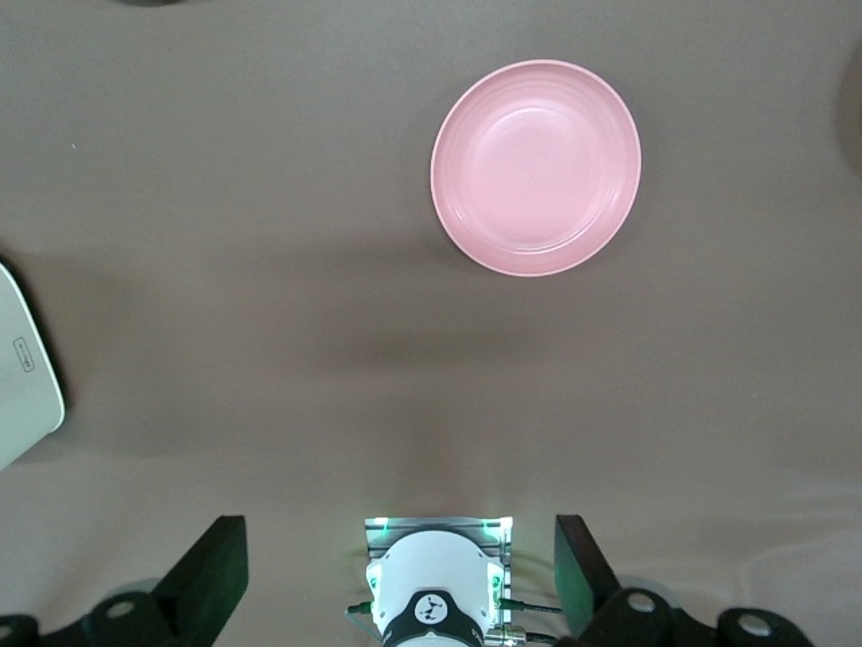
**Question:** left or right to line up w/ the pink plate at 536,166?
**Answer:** right

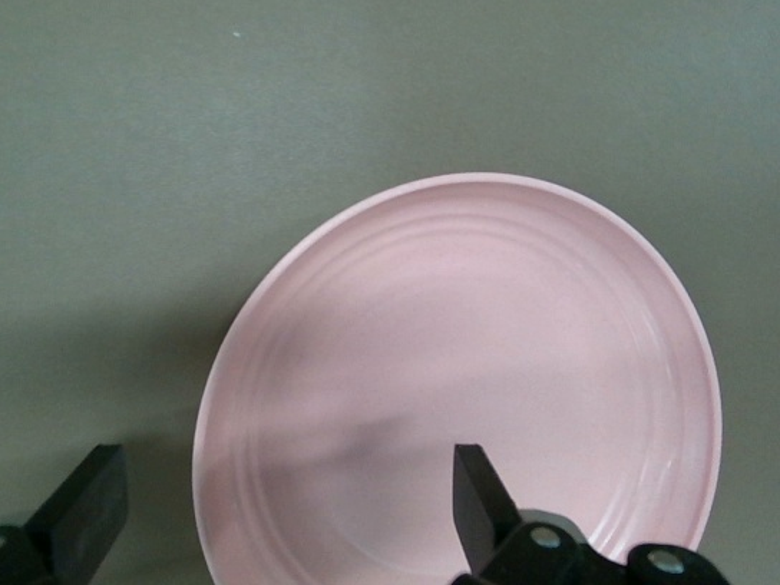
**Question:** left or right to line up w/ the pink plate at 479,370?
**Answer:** right

